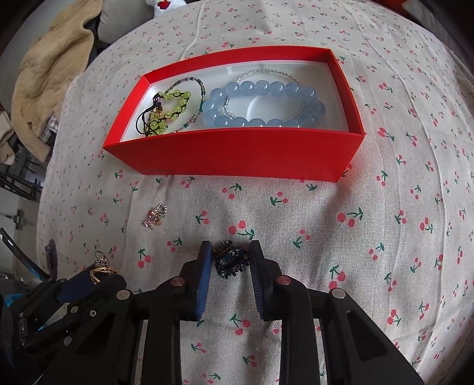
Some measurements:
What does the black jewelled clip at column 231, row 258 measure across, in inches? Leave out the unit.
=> 0.9
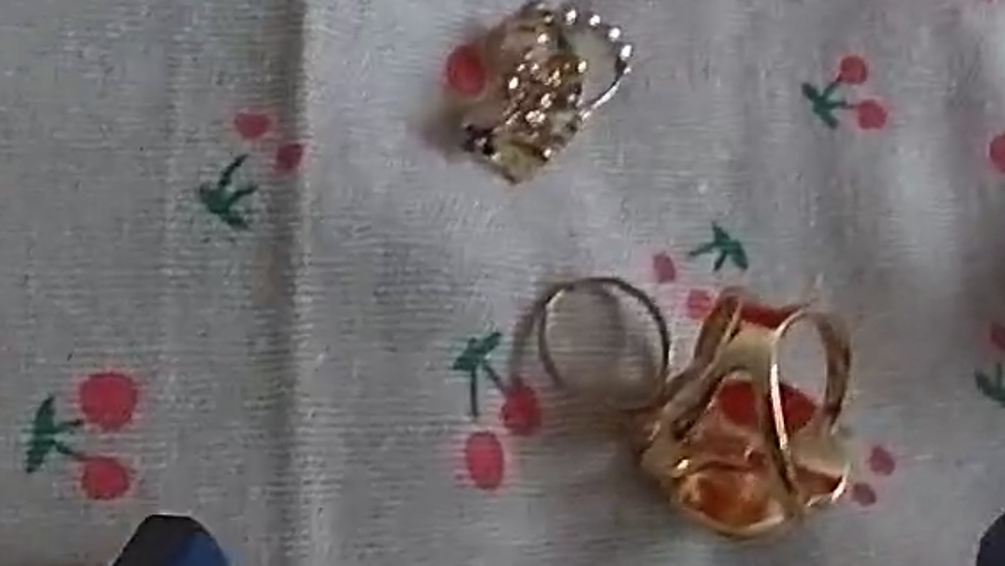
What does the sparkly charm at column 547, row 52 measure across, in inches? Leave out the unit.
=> 0.6
